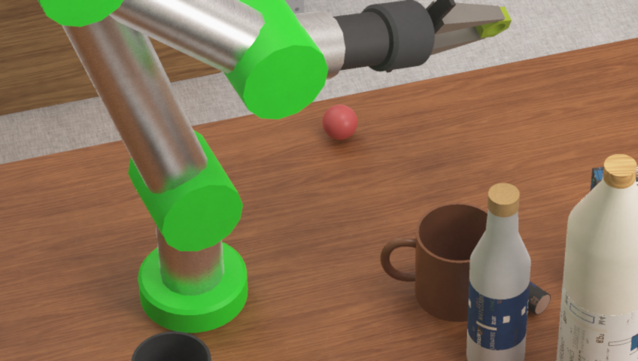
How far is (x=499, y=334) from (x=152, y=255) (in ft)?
1.270

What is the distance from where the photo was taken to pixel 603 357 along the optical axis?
2.175 meters

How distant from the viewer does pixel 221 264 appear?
2333 millimetres

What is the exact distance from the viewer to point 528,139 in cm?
254.1

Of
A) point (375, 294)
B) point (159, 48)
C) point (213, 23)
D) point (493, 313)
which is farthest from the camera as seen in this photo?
point (159, 48)

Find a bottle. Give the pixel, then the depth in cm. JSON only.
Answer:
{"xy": [602, 270], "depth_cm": 209.3}

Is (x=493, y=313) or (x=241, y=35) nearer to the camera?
(x=241, y=35)

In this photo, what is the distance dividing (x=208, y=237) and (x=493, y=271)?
29.2cm

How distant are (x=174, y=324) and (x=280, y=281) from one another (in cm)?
13.2

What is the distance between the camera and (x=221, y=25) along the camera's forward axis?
2064 millimetres

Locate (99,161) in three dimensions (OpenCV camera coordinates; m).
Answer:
(-0.248, -0.022, 2.529)

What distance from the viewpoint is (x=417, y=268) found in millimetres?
2328

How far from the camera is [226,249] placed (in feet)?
7.794

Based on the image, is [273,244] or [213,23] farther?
[273,244]

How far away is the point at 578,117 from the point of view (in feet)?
8.418

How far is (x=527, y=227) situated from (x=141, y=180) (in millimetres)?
449

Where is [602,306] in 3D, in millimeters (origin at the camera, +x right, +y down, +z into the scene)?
(269, 120, 2126)

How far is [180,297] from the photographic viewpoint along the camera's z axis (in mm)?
2326

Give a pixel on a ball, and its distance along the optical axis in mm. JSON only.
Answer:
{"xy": [339, 122], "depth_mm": 2519}
